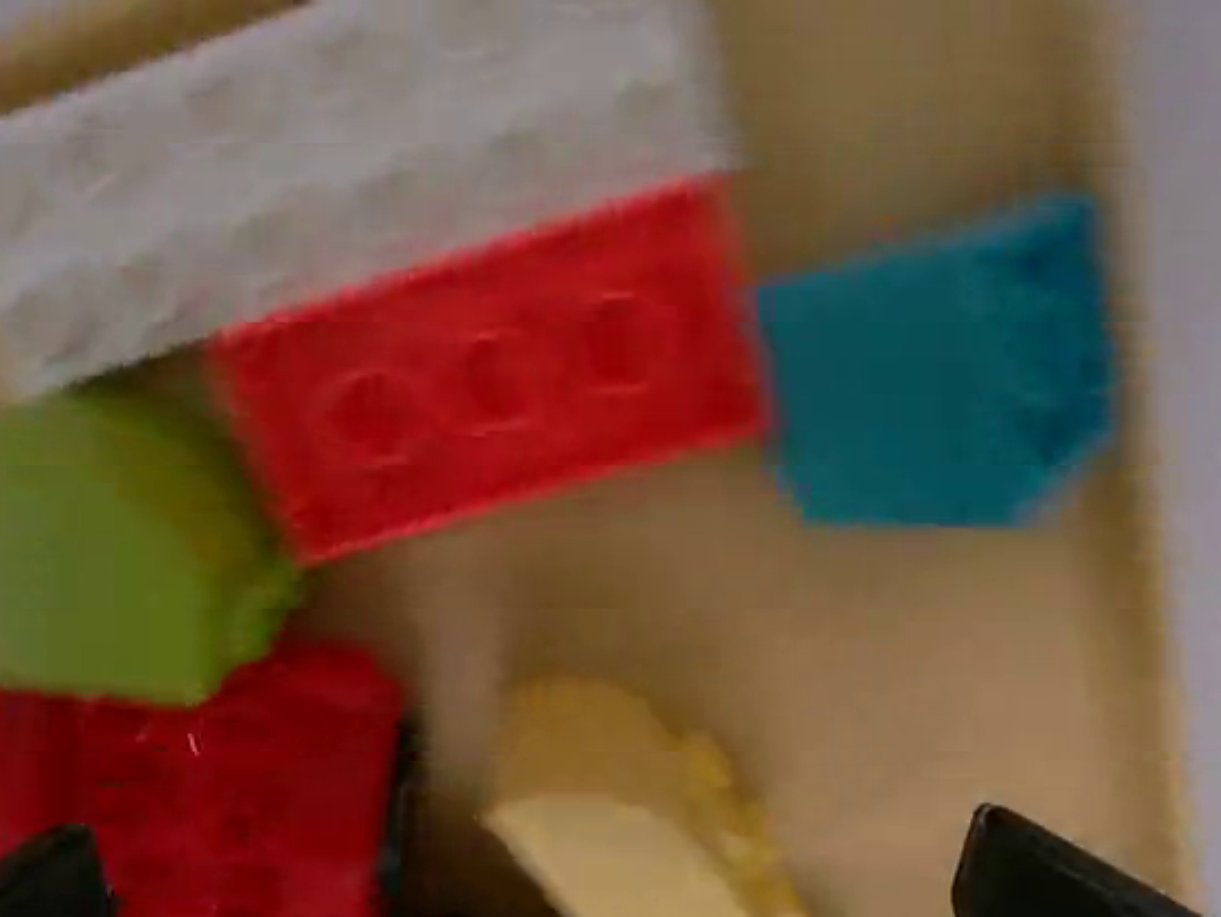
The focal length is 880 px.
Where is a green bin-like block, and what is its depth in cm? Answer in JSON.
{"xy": [128, 569], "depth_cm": 10.4}
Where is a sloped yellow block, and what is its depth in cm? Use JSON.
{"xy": [625, 817], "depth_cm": 11.3}
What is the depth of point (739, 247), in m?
0.119
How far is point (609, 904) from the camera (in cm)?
11.6
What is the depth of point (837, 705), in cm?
14.1
